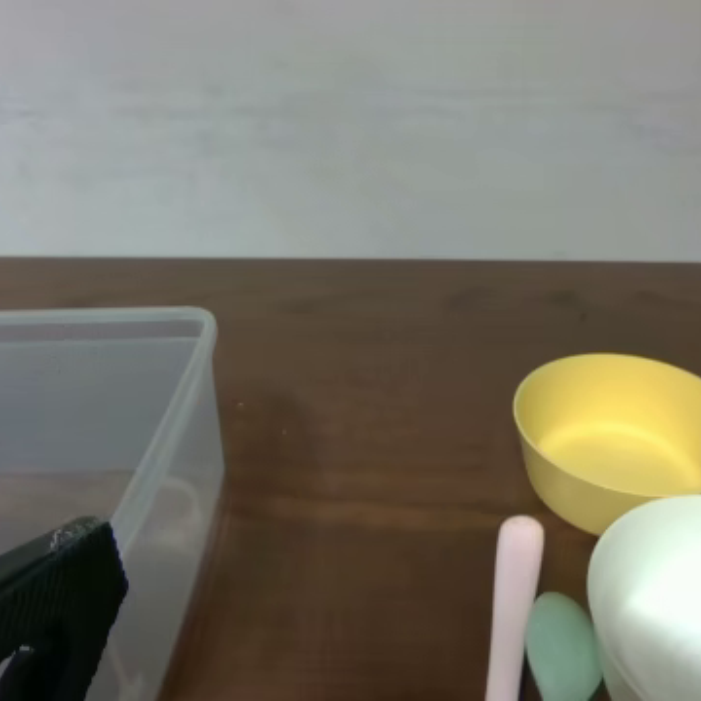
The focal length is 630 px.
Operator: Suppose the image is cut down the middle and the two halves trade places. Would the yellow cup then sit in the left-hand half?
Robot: yes
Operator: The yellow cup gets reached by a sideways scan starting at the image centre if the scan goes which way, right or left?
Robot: right
